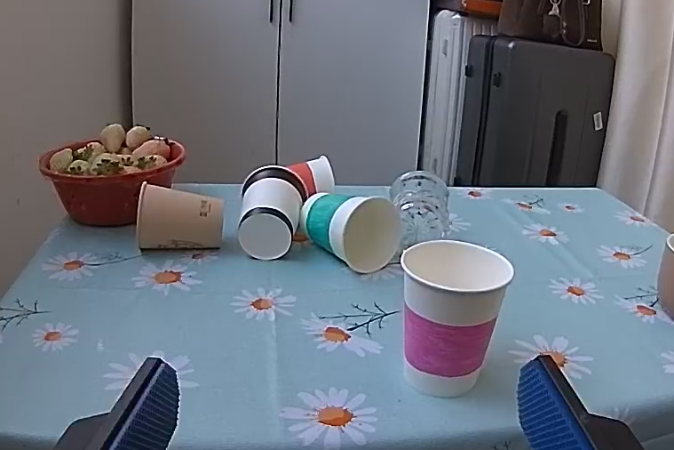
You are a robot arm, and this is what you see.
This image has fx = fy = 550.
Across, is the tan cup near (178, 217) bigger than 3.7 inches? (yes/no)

no

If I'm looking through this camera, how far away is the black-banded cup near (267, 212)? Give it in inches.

about 21 inches

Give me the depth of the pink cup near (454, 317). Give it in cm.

about 33 centimeters

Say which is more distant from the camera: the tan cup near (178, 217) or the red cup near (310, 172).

the red cup

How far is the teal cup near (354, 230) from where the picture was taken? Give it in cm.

about 52 centimeters

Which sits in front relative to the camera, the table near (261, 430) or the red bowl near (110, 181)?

the table

